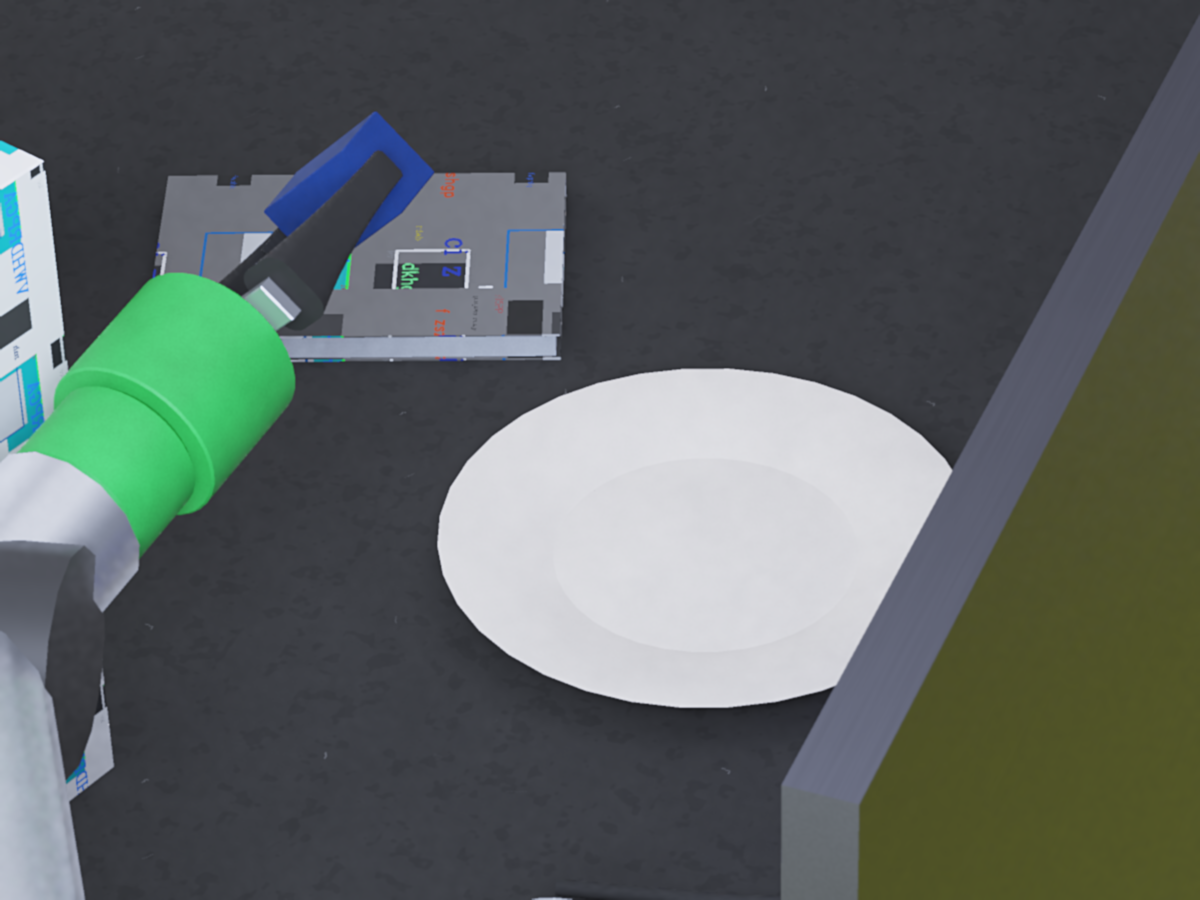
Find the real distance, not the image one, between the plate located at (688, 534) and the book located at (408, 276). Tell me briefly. Roughly 0.2 m in a straight line.
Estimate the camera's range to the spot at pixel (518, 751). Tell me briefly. About 1.8 m from the camera.
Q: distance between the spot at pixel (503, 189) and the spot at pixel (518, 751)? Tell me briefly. That's roughly 0.4 m.
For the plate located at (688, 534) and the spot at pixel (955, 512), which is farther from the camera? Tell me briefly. Farther: the plate located at (688, 534)
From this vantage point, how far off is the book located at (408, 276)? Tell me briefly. 2.0 m or so.
